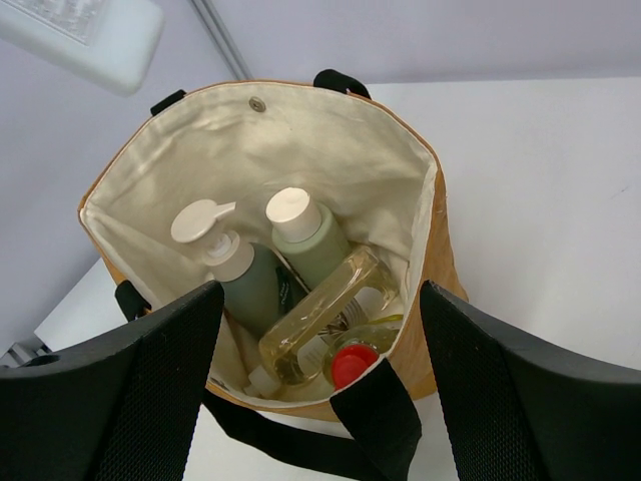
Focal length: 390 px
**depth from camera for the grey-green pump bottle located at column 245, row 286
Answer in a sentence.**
The camera is 366 mm from the grey-green pump bottle located at column 245, row 286.

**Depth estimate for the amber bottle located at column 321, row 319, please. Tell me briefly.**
Somewhere near 394 mm.

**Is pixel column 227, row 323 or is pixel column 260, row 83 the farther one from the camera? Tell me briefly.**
Pixel column 227, row 323.

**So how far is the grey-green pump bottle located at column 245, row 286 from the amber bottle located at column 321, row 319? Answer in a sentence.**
I get 84 mm.

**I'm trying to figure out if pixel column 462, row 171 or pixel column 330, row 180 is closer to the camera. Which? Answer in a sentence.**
Pixel column 330, row 180 sits closer.

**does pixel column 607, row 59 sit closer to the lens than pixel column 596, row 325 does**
No

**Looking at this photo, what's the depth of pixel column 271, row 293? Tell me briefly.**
Estimated at 388 mm.

